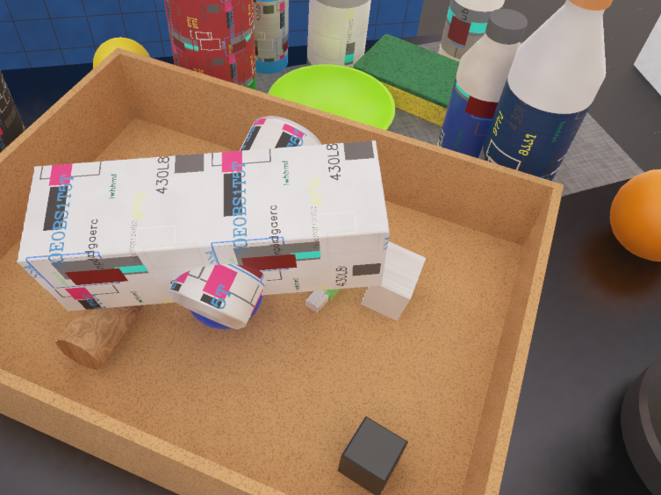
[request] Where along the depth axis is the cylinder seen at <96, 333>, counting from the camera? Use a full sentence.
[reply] The camera sees the cylinder seen at <96, 333> at a depth of 0.402 metres.
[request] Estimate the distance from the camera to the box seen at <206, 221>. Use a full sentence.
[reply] From the viewpoint of this photo, the box seen at <206, 221> is 0.344 metres away.
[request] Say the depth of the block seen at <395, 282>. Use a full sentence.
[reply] The block seen at <395, 282> lies at roughly 0.440 metres from the camera.
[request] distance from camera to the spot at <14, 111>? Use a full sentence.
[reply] In this image, the depth of the spot at <14, 111> is roughly 0.526 metres.
